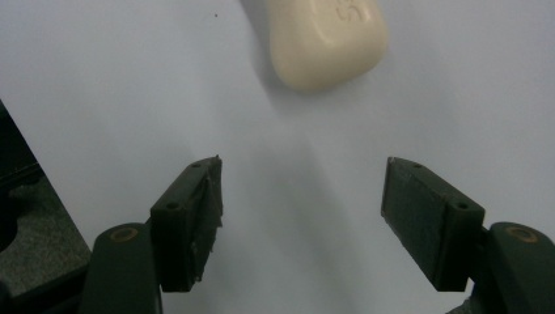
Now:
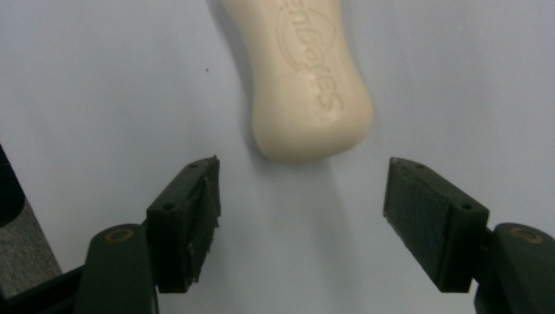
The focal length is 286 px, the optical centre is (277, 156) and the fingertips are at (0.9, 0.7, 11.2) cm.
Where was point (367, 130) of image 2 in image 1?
[384, 49]
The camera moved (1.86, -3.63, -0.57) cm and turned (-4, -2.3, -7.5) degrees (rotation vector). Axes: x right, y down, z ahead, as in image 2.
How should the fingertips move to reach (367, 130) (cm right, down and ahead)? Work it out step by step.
Match in image 1: (384, 49)
Lens distortion: small
Without the rotation = (384, 49) rotated by (4, 2.3, 7.5) degrees = (416, 40)
Disparity in y = 40 − 130 = -90 px
Pixels from centre = 40 − 156 = -116 px
Depth = (focal length × move down − pixels from centre × move ahead) ÷ disparity = (286 × (-3.63) − (-116) × (-0.57)) ÷ (-90) = (-1038.18 − 66.12) ÷ (-90) = -1104.3 ÷ (-90) = 12.3 cm
Right of the camera = (x − centre x) × depth ÷ focal length = (367 − 277) × 12.3 ÷ 286 = 3.9 cm
Down from the camera = (y − centre y) × depth ÷ focal length = (130 − 156) × 12.3 ÷ 286 = -1.1 cm
Offset = (right, down, depth) − fingertips = (3.9, -1.1, 12.3) − (0.9, 0.7, 11.2) = (3.0, -1.8, 1.1) cm
Between the fingers? no
